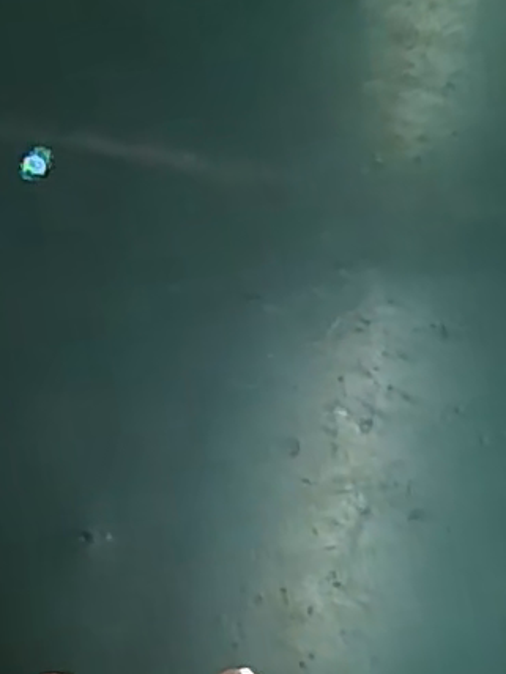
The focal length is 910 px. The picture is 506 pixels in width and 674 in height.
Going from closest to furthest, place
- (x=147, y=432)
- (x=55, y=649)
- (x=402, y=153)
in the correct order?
(x=55, y=649), (x=147, y=432), (x=402, y=153)

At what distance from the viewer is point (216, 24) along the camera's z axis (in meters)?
0.373

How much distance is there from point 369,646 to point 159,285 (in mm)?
144

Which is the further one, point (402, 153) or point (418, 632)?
point (402, 153)

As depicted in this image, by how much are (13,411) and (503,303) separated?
17.4cm

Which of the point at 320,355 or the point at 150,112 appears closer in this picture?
the point at 320,355

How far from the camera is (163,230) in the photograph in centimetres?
33.8

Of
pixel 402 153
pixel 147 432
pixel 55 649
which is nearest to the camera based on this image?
pixel 55 649

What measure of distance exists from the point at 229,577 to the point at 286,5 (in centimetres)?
22.6

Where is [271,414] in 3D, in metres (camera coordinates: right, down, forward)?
(0.006, 0.027, 0.308)

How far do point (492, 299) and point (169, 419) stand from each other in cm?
12.1

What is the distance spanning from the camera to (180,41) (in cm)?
37.0

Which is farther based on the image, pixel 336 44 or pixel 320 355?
pixel 336 44

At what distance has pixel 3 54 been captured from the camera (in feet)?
1.221

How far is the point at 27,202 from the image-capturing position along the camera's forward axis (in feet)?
1.134

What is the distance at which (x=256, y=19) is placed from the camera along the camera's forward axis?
1.225 feet

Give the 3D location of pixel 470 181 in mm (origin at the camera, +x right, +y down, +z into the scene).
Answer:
(79, -56, 341)

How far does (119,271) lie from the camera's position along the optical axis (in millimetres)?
331

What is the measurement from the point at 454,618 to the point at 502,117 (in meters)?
0.189

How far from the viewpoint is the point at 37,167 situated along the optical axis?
349 mm

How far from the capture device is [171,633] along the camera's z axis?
0.282 meters

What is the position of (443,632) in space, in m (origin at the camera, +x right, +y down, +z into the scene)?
(0.060, 0.093, 0.280)
